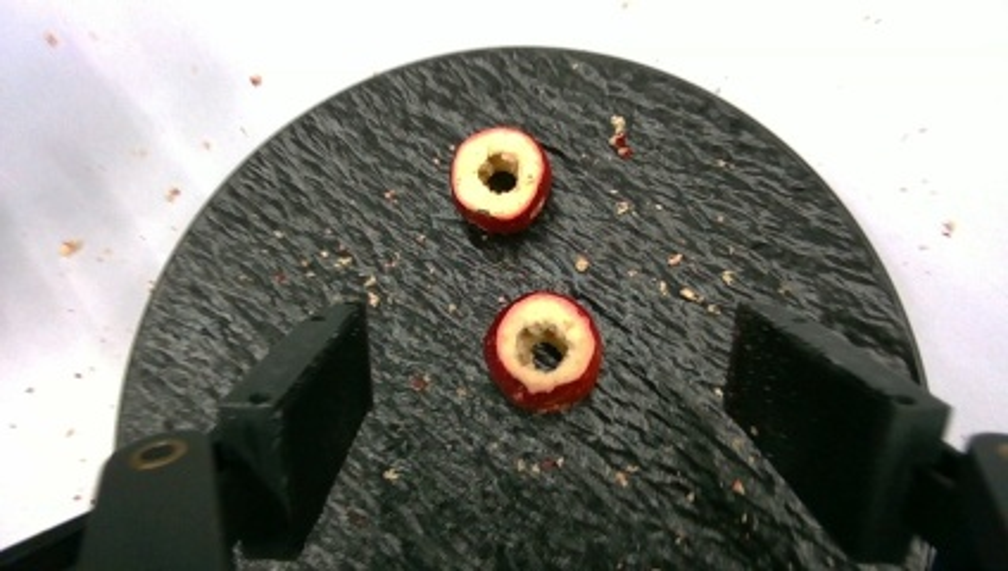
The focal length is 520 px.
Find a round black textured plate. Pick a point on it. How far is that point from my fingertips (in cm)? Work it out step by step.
Where the fingertips would meet: pixel (543, 315), depth ≈ 11.2 cm
Round black textured plate: pixel (483, 486), depth ≈ 14.1 cm
Forward = object depth − fingertip depth = 14.1 − 11.2 = 2.9 cm
Right of the fingertips ≈ -1.4 cm
Down from the fingertips ≈ 4.9 cm
Straight-line distance = √(forward² + right² + down²) = √(2.9² + (-1.4)² + 4.9²) = 5.9 cm
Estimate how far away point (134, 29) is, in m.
0.216
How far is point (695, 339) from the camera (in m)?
0.143
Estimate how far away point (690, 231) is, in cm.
14.9
